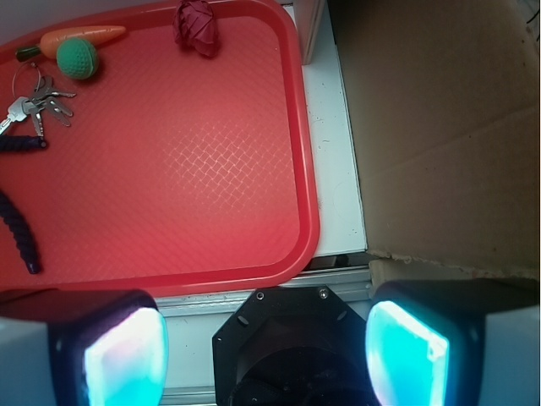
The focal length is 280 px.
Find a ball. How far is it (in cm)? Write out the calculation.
Pixel: (78, 61)
Edges: (57, 58), (98, 58)
Apparent span = 98 - 57 = 41 px
Actual span ≈ 4.3 cm
Depth = focal length × actual span / apparent span = 280 × 4.3 / 41 = 29.4 cm
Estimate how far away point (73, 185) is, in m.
0.300
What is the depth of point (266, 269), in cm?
29.2
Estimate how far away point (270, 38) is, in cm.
30.7
